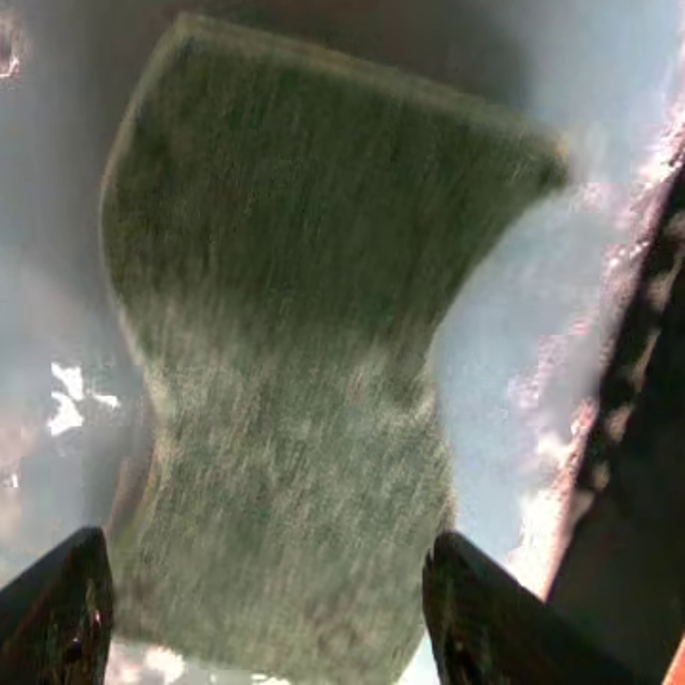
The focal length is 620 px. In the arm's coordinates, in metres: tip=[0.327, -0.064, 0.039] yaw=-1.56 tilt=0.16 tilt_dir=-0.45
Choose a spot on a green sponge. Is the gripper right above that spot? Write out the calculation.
Green sponge: pixel (322, 181)
Where the gripper would land: (254, 477)
Error right in the image ≈ 0.011 m
Error up in the image ≈ 0.055 m
Image right, in the arm's axes = (cos(yaw), sin(yaw)) = (cos(-1.56), sin(-1.56)) = (0.011, -1.000)
Image up, in the arm's axes = (-sin(yaw), cos(yaw)) = (1.000, 0.011)
Move = error right × image right + error up × image up = 0.011 × (0.011, -1.000) + 0.055 × (1.000, 0.011) = (0.055, -0.010) m
Target = tip + move = (0.327, -0.064) + (0.055, -0.010) = (0.382, -0.074) m
Length of the move = √(0.055² + (-0.010)²) = 0.056 m
Lined up (within 0.02 m)? 0.056 ≥ 0.02, so no
